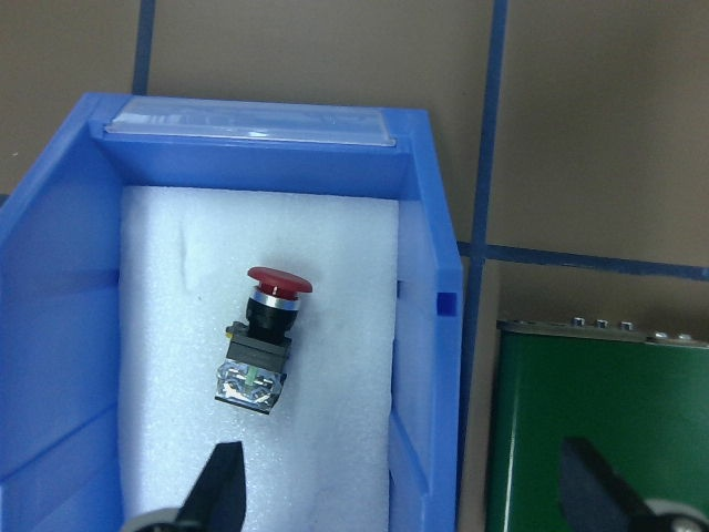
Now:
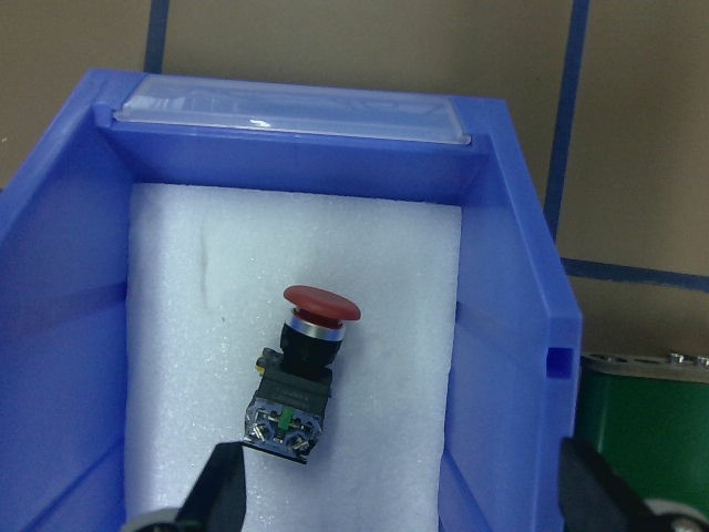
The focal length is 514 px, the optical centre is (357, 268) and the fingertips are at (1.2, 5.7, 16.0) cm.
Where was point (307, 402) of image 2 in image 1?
[269, 361]
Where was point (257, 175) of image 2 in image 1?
[225, 177]
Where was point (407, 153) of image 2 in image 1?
[345, 154]
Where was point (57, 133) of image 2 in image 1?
[58, 144]
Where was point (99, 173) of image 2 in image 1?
[94, 178]
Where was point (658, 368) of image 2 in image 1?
[563, 328]
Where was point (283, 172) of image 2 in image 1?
[247, 174]
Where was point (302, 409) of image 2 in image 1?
[265, 368]
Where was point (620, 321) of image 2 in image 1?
[545, 298]
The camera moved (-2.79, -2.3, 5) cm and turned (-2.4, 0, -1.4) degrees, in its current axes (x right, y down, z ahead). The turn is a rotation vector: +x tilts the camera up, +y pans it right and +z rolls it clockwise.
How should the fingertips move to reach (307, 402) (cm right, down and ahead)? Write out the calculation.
Match in image 1: (269, 361)
Lens distortion: small
Corrected for the turn = (269, 361) rotated by (2.4, 0, 1.4) degrees = (268, 337)
Disparity in y = 337 - 402 = -65 px
Pixels from centre = 337 - 268 = 69 px
Depth = (focal length * move down - pixels from centre * move ahead) / disparity = (514 * (-2.3) - 69 * 5) / (-65) = (-1182.2 - 345) / (-65) = -1527.2 / (-65) = 23.5 cm
Right of the camera = (x - centre x) * depth / focal length = (307 - 357) * 23.5 / 514 = -2.3 cm
Down from the camera = (y - centre y) * depth / focal length = (402 - 268) * 23.5 / 514 = 6.1 cm
Offset = (right, down, depth) - fingertips = (-2.3, 6.1, 23.5) - (1.2, 5.7, 16.0) = (-3.5, 0.4, 7.5) cm
Between the fingers? no
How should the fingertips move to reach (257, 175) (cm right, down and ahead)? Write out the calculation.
Match in image 1: (225, 177)
Lens distortion: small
Corrected for the turn = (225, 177) rotated by (2.4, 0, 1.4) degrees = (226, 151)
Disparity in x = 226 - 257 = -31 px
Pixels from centre = 226 - 357 = -131 px
Depth = (focal length * move right - pixels from centre * move ahead) / disparity = (514 * (-2.79) - (-131) * 5) / (-31) = (-1434.06 - (-655)) / (-31) = -779.06 / (-31) = 25.1 cm
Right of the camera = (x - centre x) * depth / focal length = (257 - 357) * 25.1 / 514 = -4.9 cm
Down from the camera = (y - centre y) * depth / focal length = (175 - 268) * 25.1 / 514 = -4.5 cm
Offset = (right, down, depth) - fingertips = (-4.9, -4.5, 25.1) - (1.2, 5.7, 16.0) = (-6.1, -10.2, 9.1) cm
Between the fingers? no
